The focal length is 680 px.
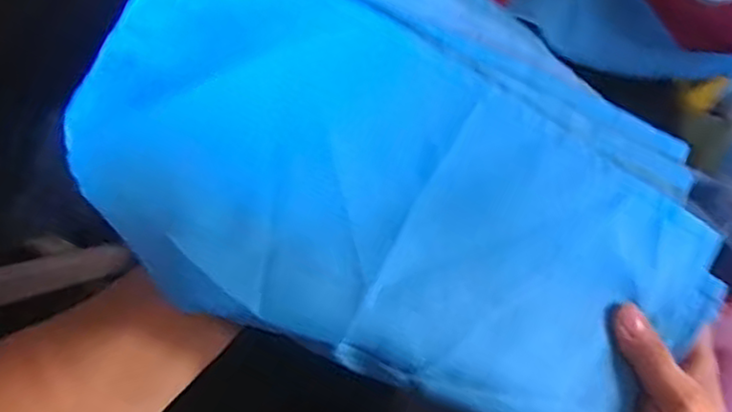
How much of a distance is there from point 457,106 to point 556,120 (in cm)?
5.6

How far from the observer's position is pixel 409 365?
13.67 inches

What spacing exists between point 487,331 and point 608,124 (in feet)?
0.430

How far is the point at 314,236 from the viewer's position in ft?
1.103

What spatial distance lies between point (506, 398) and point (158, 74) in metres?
0.247

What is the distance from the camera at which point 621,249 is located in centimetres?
36.5

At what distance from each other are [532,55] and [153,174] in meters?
0.204

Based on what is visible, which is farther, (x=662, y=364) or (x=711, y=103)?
(x=711, y=103)

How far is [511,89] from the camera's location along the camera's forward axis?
0.336 metres

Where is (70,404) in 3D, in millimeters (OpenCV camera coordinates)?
(-147, 99, 357)

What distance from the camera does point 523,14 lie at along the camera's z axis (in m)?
0.847

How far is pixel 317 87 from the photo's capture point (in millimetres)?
330

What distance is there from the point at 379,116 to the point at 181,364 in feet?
0.592

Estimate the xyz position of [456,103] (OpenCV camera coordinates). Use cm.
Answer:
(4.5, -5.1, 33.0)

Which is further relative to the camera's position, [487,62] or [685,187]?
[685,187]

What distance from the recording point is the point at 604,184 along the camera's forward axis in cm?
35.4

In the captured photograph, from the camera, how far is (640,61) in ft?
2.945

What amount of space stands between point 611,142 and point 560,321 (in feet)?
0.331

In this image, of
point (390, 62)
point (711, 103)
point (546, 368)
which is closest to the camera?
point (390, 62)

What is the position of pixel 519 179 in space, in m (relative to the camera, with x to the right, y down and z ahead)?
(0.078, -0.013, 0.339)

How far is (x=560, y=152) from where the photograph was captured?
13.54 inches

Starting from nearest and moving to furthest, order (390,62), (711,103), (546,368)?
1. (390,62)
2. (546,368)
3. (711,103)
